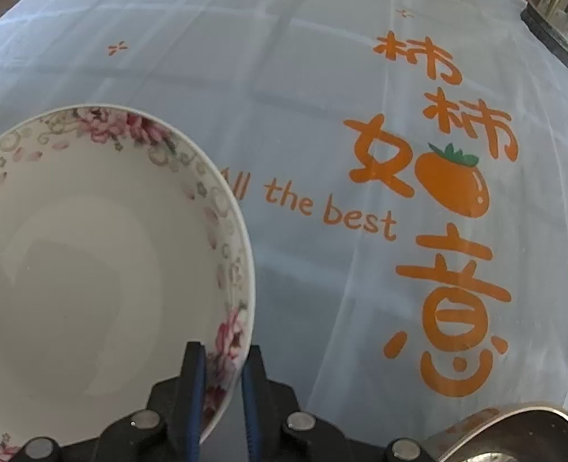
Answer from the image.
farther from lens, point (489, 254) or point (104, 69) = Point (104, 69).
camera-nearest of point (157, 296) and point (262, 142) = Point (157, 296).
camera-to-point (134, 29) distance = 25.2 centimetres.
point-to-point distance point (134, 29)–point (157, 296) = 25.4 centimetres.
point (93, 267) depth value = 13.8 centimetres.
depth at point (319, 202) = 18.4 centimetres.
